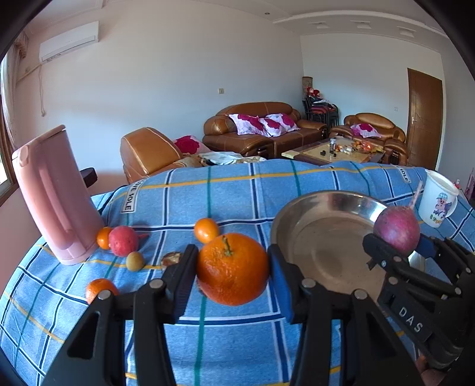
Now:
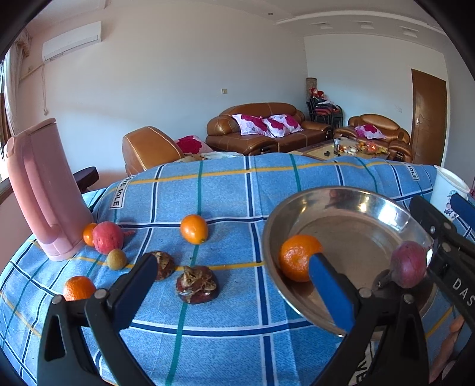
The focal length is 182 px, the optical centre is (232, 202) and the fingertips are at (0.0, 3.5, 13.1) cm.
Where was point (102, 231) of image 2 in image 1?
[119, 235]
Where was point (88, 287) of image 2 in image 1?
[111, 288]
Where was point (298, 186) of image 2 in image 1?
[298, 190]
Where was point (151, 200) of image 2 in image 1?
[163, 205]
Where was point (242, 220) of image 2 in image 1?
[249, 222]
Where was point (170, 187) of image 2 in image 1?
[181, 192]
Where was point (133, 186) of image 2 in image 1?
[144, 191]
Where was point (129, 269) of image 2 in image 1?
[148, 269]
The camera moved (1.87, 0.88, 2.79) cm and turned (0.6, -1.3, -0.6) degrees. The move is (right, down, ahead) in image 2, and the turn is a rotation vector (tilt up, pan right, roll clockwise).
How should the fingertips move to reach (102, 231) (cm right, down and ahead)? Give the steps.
Same point in image 1: (119, 235)
Lens distortion: too large to triangulate
Depth by eye ≈ 20.5 cm
Right of the camera ≈ -18.1 cm
Down from the camera ≈ 4.0 cm
Offset = (right, down, depth) - fingertips = (-18.1, 4.0, 20.5) - (0.0, 3.5, 13.1) = (-18.1, 0.5, 7.4) cm
Between the fingers? no
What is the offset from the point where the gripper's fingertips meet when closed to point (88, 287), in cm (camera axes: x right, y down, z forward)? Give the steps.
Same point in image 1: (111, 288)
Lens distortion: too large to triangulate
Depth by eye ≈ 14.0 cm
Right of the camera ≈ -16.1 cm
Down from the camera ≈ 9.4 cm
Offset = (right, down, depth) - fingertips = (-16.1, 9.4, 14.0) - (0.0, 3.5, 13.1) = (-16.1, 5.9, 0.9) cm
Between the fingers? no
